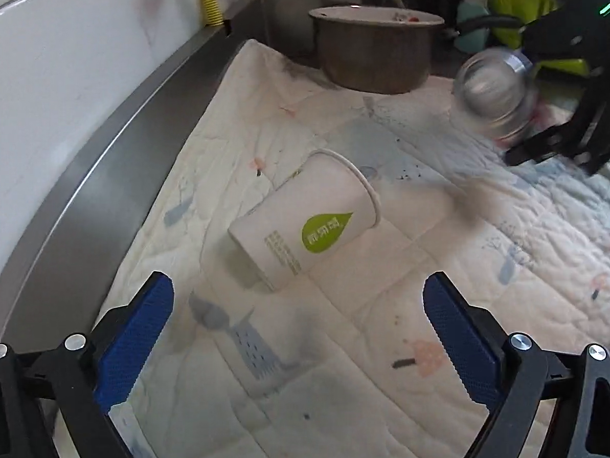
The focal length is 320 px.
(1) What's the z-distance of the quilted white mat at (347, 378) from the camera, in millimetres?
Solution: About 162 millimetres.
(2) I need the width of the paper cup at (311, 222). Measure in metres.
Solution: About 0.052 metres.
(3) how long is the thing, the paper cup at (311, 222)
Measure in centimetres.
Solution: About 8.5 centimetres.
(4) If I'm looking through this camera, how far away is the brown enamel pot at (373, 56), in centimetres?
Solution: About 35.1 centimetres.
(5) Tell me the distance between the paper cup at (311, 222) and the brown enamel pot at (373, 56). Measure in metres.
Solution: About 0.257 metres.
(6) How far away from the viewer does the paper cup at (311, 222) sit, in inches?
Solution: About 7.3 inches.
